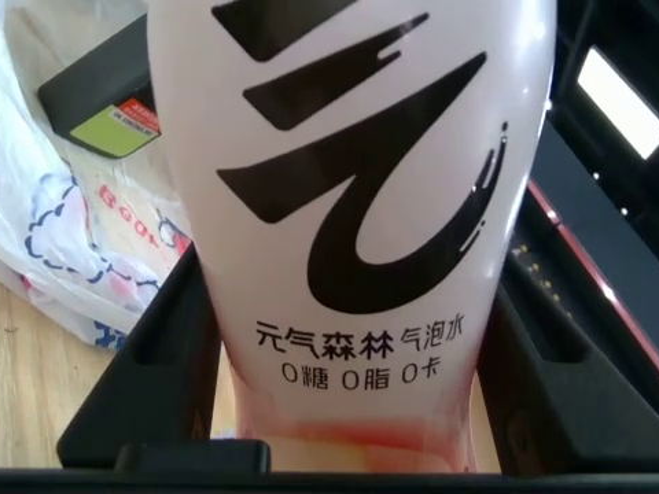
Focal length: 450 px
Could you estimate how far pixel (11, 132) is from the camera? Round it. It's roughly 7 in from the lens.
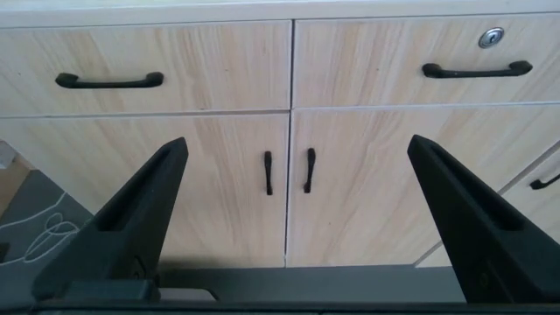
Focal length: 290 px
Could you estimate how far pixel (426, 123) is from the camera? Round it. It's roughly 19 in from the lens.
